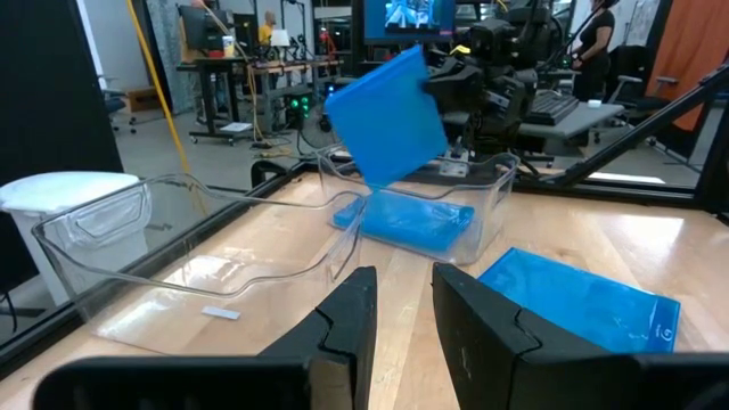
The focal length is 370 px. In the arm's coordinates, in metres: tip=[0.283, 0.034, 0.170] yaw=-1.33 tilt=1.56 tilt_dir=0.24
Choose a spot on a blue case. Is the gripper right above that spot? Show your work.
Blue case: at (616, 314)
Spot straight below the gripper: below the picture
Error right in the picture ~ 0.232 m
Error up in the picture ~ 0.198 m
Picture right, in the arm's axes = (cos(yaw), sin(yaw)) = (cos(-1.33), sin(-1.33)) = (0.238, -0.971)
Picture up, in the arm's axes = (-sin(yaw), cos(yaw)) = (0.971, 0.238)
Move = error right * picture right + error up * picture up = 0.232 * (0.238, -0.971) + 0.198 * (0.971, 0.238) = (0.247, -0.178) m
Target = tip + move = (0.283, 0.034) + (0.247, -0.178) = (0.530, -0.144) m
Length of the move = sqrt(0.247**2 + (-0.178)**2) = 0.304 m
Lined up (within 0.02 m)? 0.304 >= 0.02, so no
